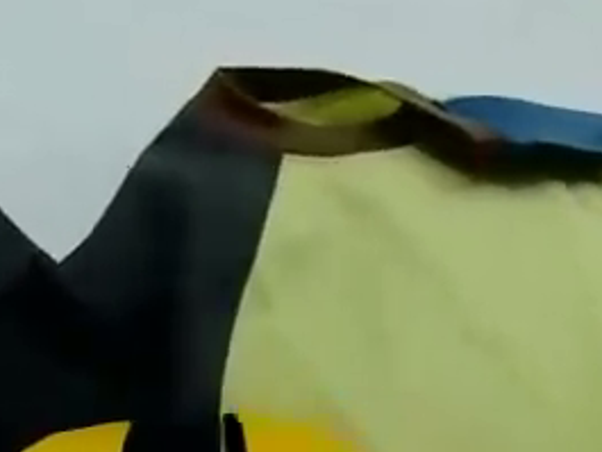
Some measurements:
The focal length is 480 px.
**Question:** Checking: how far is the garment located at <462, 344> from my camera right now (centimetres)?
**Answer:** 15.1 cm

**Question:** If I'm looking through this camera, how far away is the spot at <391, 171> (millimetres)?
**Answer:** 206 mm

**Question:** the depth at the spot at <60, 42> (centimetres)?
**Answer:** 27.2 cm

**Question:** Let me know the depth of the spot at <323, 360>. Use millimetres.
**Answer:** 140 mm

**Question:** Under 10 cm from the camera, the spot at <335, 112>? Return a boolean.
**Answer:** False

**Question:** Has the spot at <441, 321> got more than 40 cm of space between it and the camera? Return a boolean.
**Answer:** False

